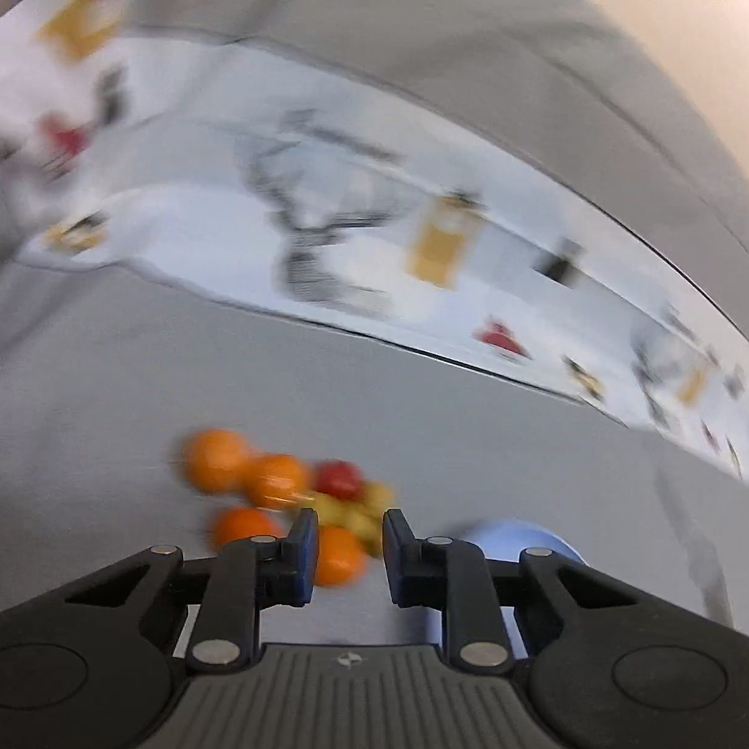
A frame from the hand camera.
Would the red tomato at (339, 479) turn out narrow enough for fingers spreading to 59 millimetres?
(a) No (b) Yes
b
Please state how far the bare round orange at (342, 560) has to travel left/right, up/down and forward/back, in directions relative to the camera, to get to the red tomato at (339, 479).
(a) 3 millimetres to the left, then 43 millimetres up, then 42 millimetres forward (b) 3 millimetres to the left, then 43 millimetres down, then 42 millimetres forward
a
